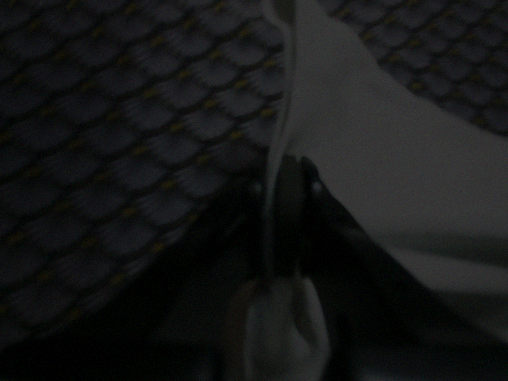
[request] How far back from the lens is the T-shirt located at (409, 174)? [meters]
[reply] 0.18
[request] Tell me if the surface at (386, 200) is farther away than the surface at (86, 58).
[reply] no
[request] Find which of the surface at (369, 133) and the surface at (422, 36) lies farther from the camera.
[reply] surface at (422, 36)
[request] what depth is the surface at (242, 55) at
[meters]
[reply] 0.21
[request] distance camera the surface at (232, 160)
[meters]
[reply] 0.20
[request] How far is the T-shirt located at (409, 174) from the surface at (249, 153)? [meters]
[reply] 0.11
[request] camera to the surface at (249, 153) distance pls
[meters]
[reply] 0.20
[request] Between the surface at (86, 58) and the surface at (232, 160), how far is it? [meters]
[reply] 0.12
